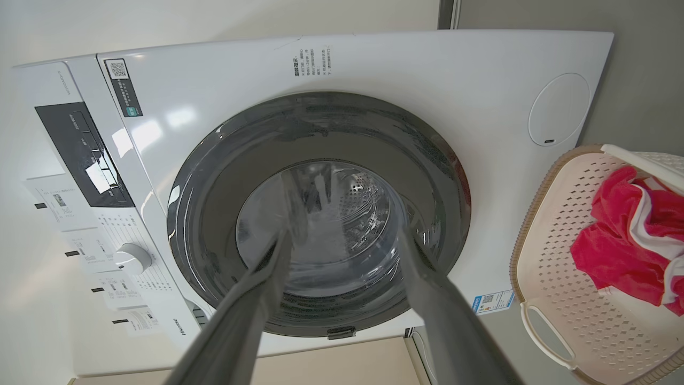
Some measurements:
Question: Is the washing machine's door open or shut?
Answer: The washing machine's door is shut.

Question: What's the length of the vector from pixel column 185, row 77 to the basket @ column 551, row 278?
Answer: 61.4 cm.

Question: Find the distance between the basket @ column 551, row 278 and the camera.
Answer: 42.6 cm.

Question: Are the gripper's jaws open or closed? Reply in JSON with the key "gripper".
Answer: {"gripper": "open"}

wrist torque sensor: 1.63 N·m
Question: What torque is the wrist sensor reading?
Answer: The wrist torque sensor reads 1.63 N·m.

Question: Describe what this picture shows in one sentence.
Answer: A gripper's two fingers point toward the round door of a white front-loading washing machine, with a light-coloured laundry basket holding red and white fabric off to the right.

